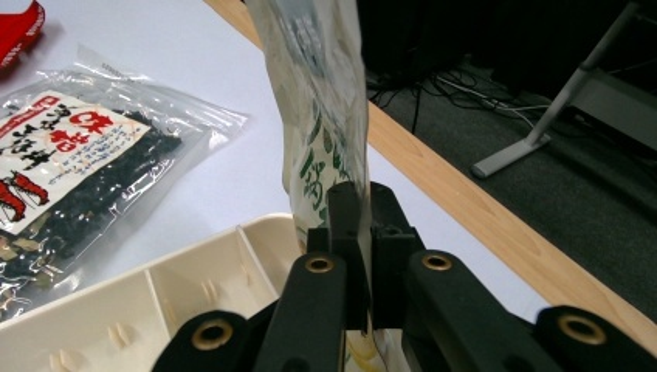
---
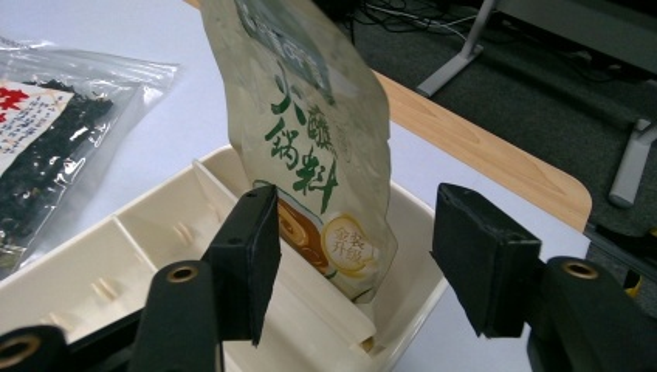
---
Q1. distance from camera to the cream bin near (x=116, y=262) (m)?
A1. 0.18 m.

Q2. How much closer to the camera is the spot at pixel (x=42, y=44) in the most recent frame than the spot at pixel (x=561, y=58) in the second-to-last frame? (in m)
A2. 1.28 m.

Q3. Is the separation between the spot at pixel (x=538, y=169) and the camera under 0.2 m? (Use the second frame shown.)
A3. Nope.

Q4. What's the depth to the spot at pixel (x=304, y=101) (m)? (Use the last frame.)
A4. 0.13 m.

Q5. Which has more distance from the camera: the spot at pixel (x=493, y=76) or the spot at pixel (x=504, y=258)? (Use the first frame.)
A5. The spot at pixel (x=493, y=76).

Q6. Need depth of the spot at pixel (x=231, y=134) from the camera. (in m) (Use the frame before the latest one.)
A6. 0.31 m.

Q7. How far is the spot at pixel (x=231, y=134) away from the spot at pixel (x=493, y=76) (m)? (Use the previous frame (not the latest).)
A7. 1.98 m.

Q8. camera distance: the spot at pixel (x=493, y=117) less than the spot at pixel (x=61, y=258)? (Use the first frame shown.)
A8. Nope.

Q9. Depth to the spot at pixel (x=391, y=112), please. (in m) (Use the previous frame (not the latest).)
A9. 1.58 m.

